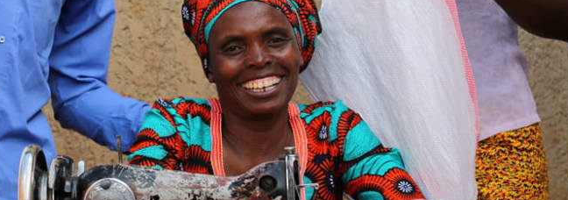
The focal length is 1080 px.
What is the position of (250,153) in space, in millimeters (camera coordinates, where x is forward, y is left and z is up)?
(2241, 70, -112)

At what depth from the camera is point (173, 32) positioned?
3720mm

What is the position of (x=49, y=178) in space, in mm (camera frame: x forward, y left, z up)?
(1678, 370, -124)

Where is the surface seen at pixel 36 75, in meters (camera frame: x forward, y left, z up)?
(2.31, 0.54, 0.06)

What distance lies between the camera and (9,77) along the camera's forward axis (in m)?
2.23

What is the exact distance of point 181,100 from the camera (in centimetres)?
226

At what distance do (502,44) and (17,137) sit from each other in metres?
1.05

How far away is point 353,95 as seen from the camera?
93.1 inches

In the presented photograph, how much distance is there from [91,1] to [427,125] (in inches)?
32.7

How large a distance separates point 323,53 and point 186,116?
366 millimetres

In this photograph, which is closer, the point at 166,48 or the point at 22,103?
the point at 22,103

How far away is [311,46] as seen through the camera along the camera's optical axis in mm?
2310

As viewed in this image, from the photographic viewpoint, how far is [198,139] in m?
2.21

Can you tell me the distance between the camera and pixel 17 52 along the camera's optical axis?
2.25 metres

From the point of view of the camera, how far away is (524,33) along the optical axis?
12.4ft

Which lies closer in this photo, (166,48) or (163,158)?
(163,158)

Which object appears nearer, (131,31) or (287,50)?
(287,50)

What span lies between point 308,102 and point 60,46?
1449 mm

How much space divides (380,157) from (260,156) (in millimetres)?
245

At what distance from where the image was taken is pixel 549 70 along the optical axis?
380 centimetres

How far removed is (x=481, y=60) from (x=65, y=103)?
0.94 metres
